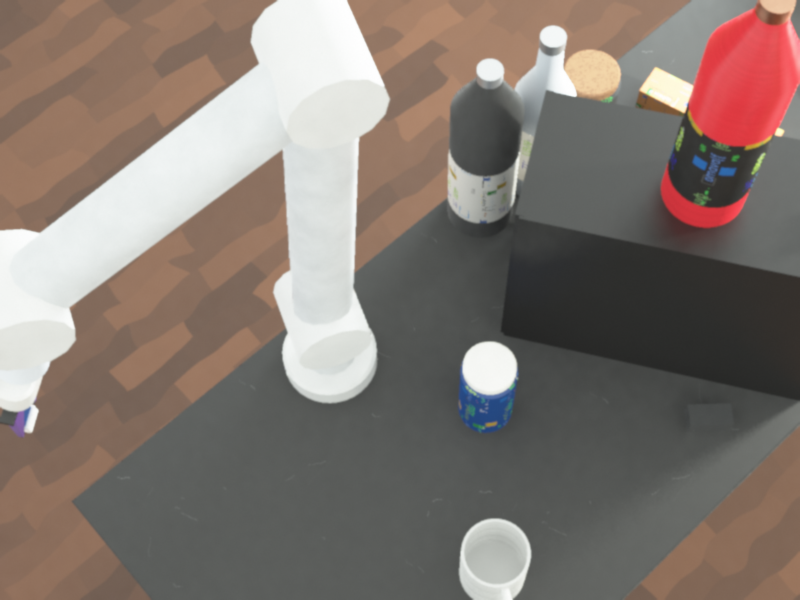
The surface at column 477, row 181 has a depth from the camera of 4.9 feet.
The photo places the bottle near column 732, row 114 at a depth of 3.6 feet.
The photo places the jar near column 487, row 387 at a depth of 4.5 feet.
Seen from the camera, of the surface at column 735, row 372 and the surface at column 294, row 95 the further one is the surface at column 735, row 372.
The z-distance from the camera to the surface at column 145, row 21 is 8.6 feet.
The range from the camera to the surface at column 626, row 361 is 5.0 feet.
